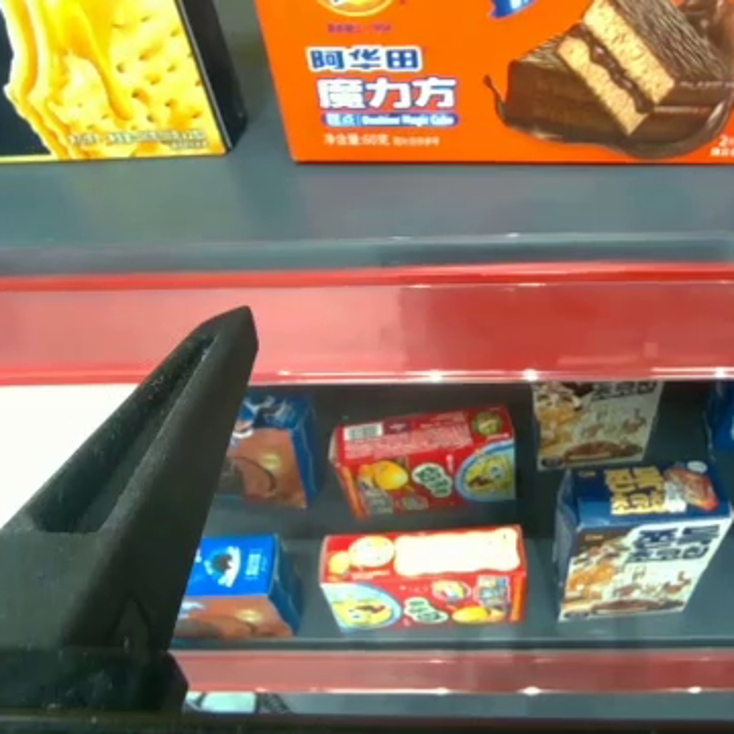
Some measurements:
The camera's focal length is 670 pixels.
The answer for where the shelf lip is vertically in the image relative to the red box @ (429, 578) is up.
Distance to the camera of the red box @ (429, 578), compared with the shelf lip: farther.
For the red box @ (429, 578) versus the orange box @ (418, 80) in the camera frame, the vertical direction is down.
